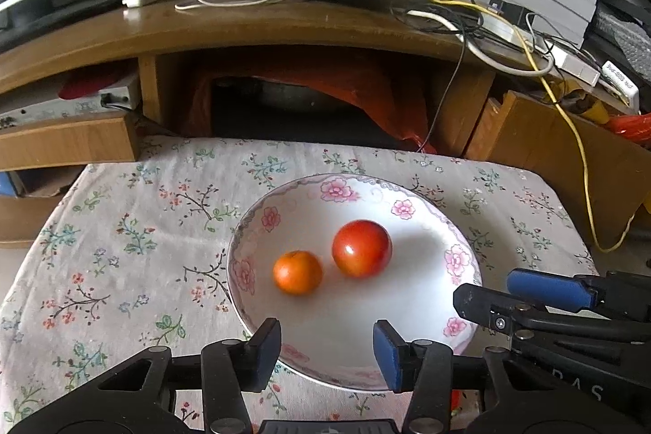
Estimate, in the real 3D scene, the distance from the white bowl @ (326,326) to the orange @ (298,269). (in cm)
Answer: 4.4 cm.
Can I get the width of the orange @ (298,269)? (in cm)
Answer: 3.4 cm.
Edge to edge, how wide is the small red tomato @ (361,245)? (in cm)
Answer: 4.4 cm.
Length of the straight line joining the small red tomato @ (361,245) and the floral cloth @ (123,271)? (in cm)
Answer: 18.7 cm.
